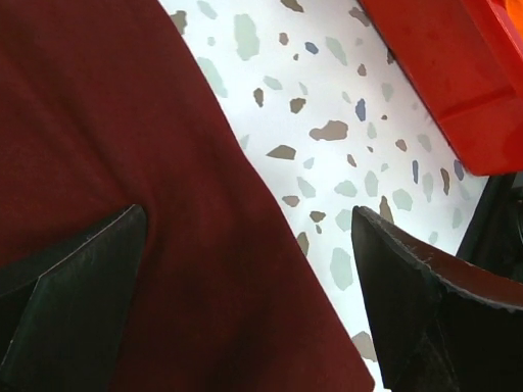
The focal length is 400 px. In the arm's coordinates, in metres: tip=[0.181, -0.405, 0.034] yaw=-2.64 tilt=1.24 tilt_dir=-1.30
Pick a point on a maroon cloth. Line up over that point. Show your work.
Maroon cloth: at (80, 113)
Where the gripper would land: (225, 221)
Error right in the picture ≈ -0.059 m
Error up in the picture ≈ 0.036 m
Picture right, in the arm's axes = (cos(yaw), sin(yaw)) = (cos(-2.64), sin(-2.64)) = (-0.877, -0.481)
Picture up, in the arm's axes = (-sin(yaw), cos(yaw)) = (0.481, -0.877)
Move = error right × picture right + error up × picture up = -0.059 × (-0.877, -0.481) + 0.036 × (0.481, -0.877) = (0.069, -0.003) m
New position = tip + move = (0.181, -0.405) + (0.069, -0.003) = (0.250, -0.408) m
Length of the move = √(0.069² + (-0.003)²) = 0.069 m
Lined up to begin with (within 0.02 m)? 0.069 ≥ 0.02, so no
